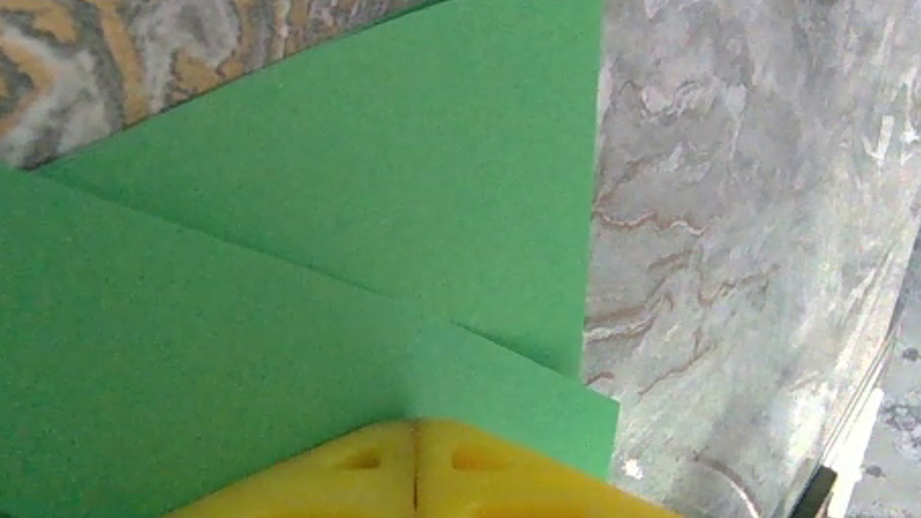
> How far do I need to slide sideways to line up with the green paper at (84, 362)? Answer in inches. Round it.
Left 1 inch
